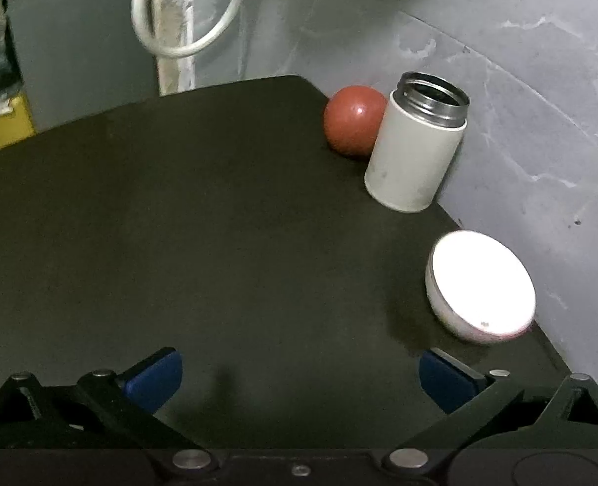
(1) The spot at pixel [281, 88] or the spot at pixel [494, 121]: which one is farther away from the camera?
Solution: spot at pixel [281, 88]
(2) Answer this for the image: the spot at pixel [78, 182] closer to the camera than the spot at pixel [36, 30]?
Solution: yes
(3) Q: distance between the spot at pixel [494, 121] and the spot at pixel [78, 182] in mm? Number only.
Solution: 363
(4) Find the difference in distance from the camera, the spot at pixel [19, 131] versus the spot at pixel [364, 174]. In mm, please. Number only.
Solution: 805
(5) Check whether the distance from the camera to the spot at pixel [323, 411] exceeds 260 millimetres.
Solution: no
